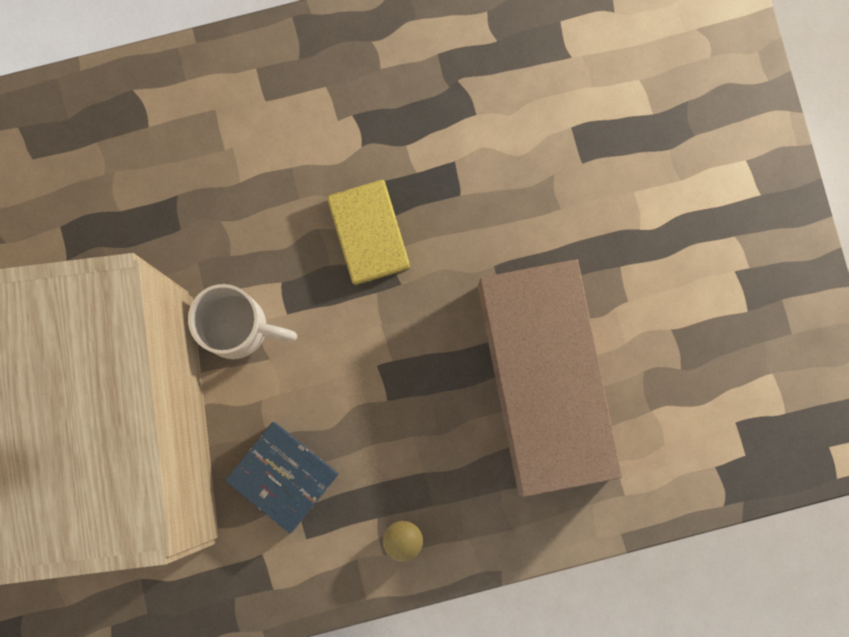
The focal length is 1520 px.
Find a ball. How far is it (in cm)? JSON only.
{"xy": [403, 541], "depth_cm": 150.2}
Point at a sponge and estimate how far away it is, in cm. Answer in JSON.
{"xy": [368, 232], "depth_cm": 154.5}
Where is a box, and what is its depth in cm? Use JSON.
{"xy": [282, 477], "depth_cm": 151.6}
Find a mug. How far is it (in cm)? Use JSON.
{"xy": [230, 323], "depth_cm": 155.7}
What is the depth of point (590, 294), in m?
1.565
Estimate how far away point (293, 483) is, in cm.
151.5
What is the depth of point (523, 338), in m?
1.483
